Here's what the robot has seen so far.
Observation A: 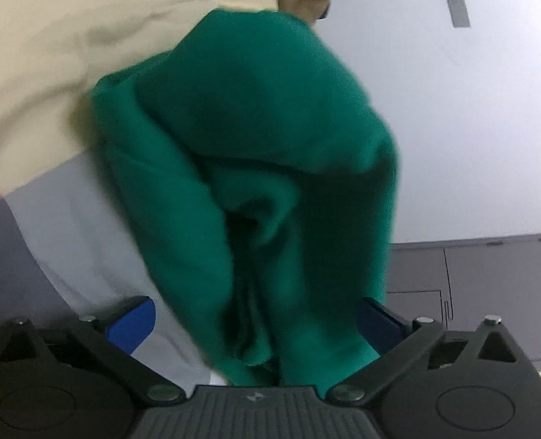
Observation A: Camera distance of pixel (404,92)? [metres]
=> 1.32 m
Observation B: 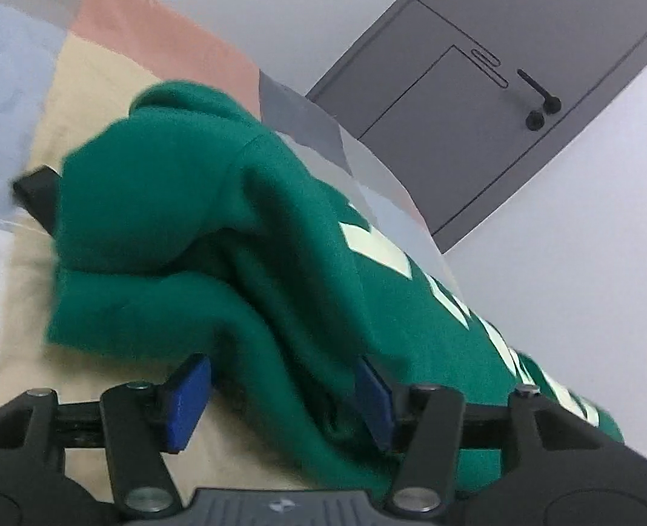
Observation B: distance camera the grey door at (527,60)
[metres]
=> 1.17 m
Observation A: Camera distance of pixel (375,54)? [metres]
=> 1.25 m
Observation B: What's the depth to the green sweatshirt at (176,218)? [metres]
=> 0.18 m
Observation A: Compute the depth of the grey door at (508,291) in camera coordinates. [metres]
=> 1.35 m
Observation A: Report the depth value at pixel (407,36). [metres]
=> 1.13 m
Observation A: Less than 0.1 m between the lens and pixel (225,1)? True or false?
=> false
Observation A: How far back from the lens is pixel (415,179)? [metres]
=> 1.61 m
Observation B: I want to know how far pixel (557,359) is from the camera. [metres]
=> 0.96 m
